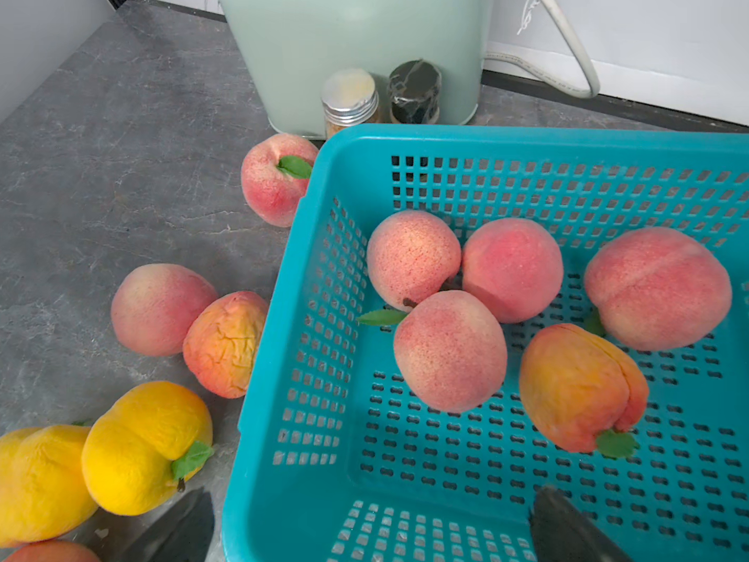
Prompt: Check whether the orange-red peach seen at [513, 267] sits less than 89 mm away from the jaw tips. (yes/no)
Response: no

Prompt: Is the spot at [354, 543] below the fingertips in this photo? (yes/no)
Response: yes

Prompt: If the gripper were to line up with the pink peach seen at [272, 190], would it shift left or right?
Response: left

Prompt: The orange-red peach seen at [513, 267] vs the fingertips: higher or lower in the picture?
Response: higher

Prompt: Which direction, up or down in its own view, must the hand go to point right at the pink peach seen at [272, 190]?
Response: up

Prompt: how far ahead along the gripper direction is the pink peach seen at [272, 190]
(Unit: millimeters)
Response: 231 mm

